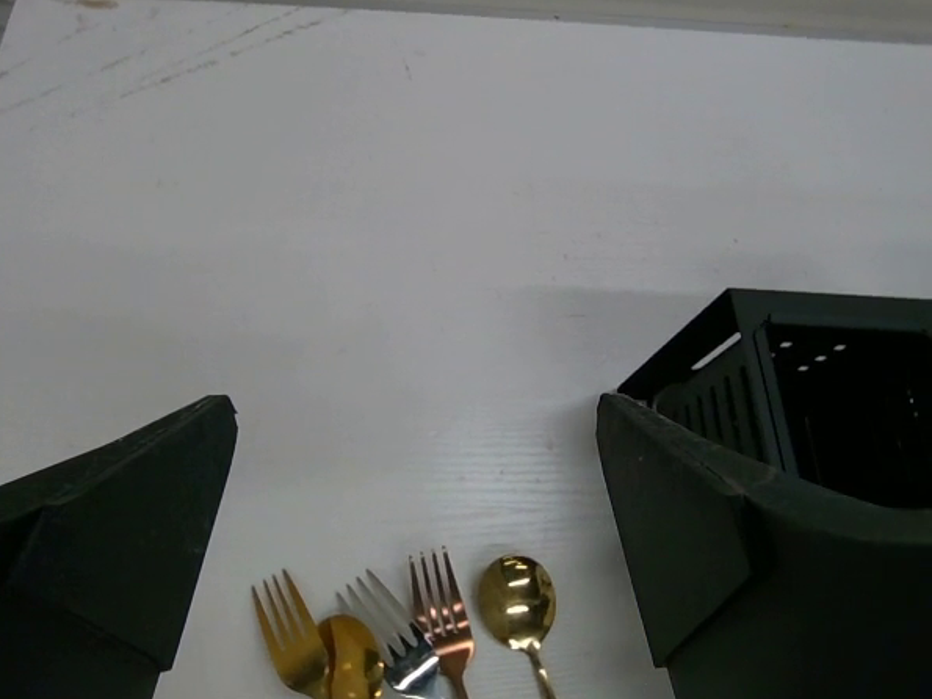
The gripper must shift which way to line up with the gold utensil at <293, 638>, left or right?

Left.

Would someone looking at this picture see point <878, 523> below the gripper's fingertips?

Yes.

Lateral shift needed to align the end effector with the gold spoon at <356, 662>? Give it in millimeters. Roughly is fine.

Left 31 millimeters.

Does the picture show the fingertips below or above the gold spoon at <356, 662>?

Above.

